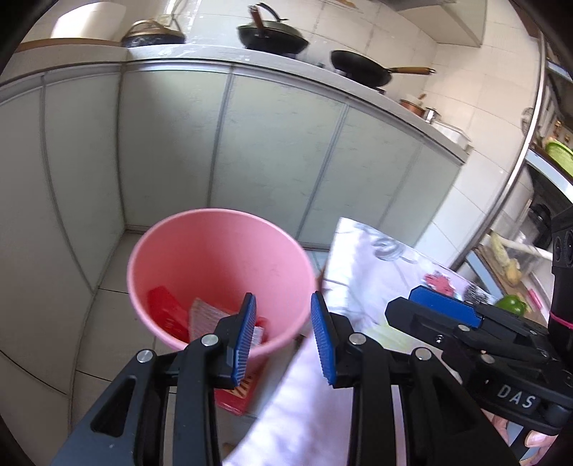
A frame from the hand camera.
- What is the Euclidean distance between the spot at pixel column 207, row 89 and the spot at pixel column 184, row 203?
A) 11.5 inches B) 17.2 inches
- B
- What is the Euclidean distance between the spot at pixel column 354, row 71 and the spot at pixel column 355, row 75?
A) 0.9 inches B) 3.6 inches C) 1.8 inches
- A
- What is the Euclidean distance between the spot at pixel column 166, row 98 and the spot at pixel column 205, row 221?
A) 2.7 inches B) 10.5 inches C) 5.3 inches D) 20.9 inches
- D
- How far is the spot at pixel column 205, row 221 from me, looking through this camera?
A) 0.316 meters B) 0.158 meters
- A
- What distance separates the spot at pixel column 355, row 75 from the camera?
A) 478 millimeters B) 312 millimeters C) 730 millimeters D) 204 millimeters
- C
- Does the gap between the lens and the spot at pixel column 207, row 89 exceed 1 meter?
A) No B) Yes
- A
